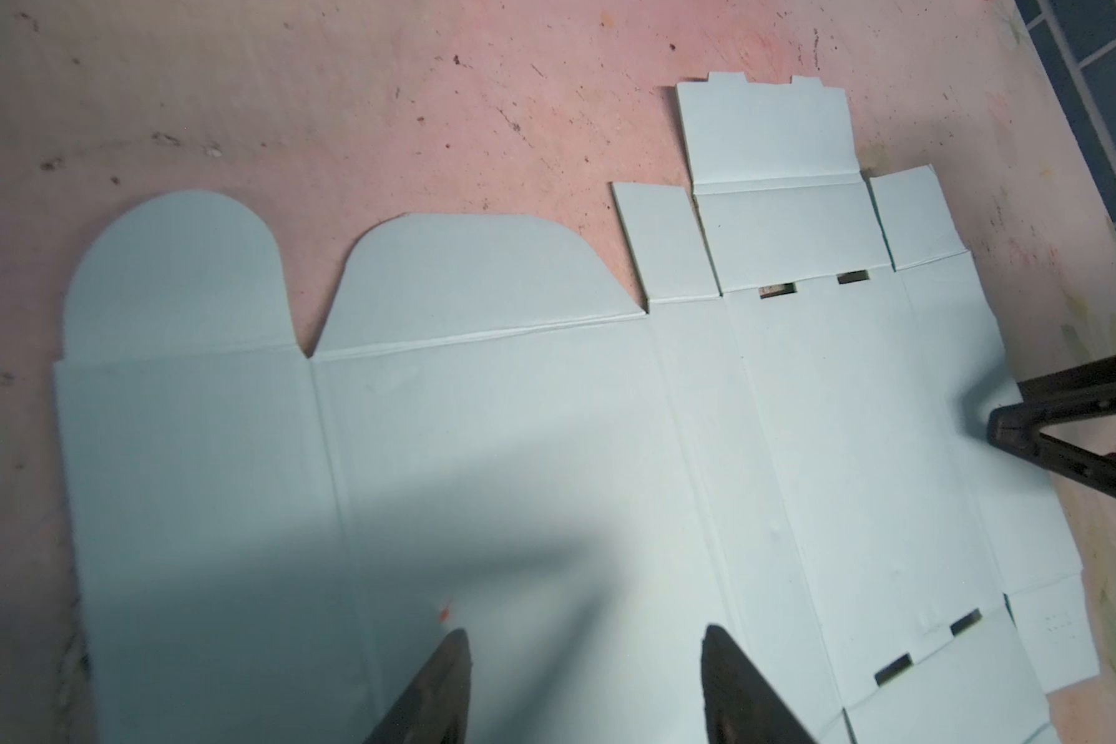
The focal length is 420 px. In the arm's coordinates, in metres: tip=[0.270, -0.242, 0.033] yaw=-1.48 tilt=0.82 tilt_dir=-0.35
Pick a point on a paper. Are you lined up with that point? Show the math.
Paper: pixel (518, 449)
Going straight down, the gripper lands at: (541, 624)
Gap right in the image ≈ -0.008 m
Gap up in the image ≈ 0.044 m
Image right, in the arm's axes = (cos(yaw), sin(yaw)) = (cos(-1.48), sin(-1.48)) = (0.091, -0.996)
Image up, in the arm's axes = (-sin(yaw), cos(yaw)) = (0.996, 0.091)
Move = gap right × image right + gap up × image up = -0.008 × (0.091, -0.996) + 0.044 × (0.996, 0.091) = (0.043, 0.012) m
Target = tip + move = (0.270, -0.242) + (0.043, 0.012) = (0.313, -0.230) m
Length of the move = √(0.043² + 0.012²) = 0.045 m
Lined up (within 0.02 m)? 0.045 ≥ 0.02, so no
